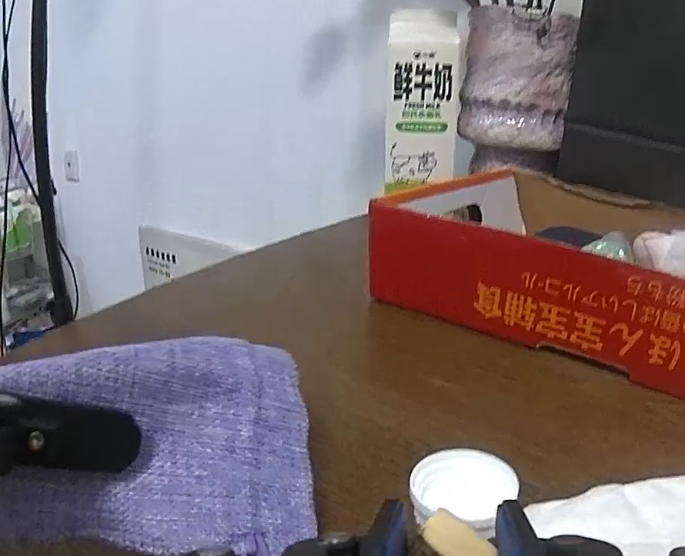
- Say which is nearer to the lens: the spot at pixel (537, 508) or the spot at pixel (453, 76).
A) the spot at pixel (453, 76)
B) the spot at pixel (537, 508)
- B
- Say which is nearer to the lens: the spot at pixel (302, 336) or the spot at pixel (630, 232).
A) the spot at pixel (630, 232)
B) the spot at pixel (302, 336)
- B
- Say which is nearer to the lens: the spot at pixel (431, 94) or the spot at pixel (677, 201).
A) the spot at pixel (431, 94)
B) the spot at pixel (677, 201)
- B
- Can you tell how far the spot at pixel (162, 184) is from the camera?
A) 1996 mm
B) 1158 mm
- B
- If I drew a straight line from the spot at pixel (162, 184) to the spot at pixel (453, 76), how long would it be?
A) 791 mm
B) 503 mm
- A
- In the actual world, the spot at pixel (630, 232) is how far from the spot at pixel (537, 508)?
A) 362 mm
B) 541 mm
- A
